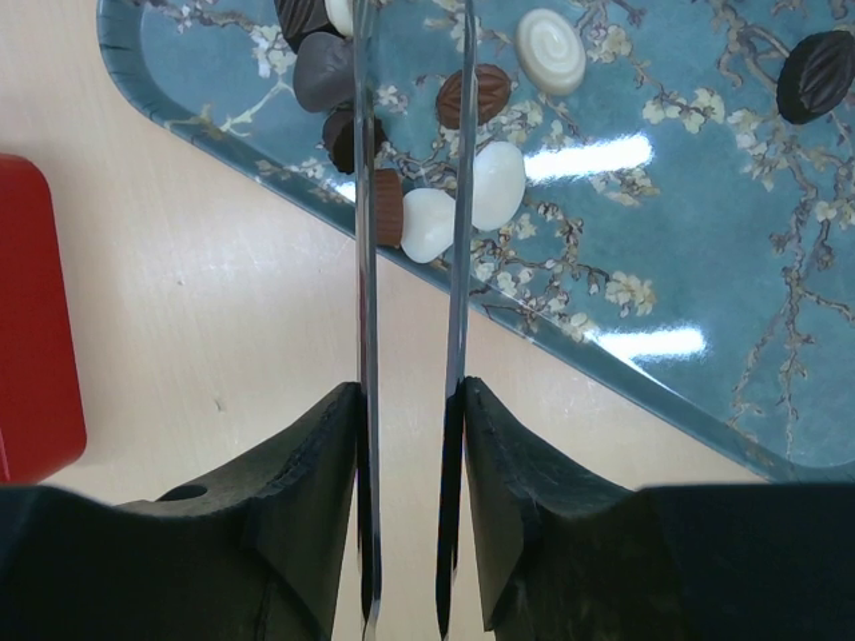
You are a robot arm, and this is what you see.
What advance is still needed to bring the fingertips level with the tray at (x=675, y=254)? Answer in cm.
10.5
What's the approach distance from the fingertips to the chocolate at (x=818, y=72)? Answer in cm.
13.6
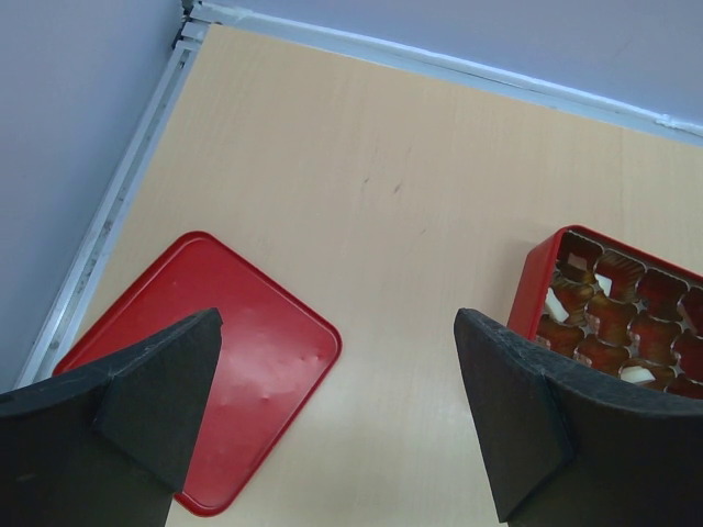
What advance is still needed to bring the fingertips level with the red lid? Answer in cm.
10.7
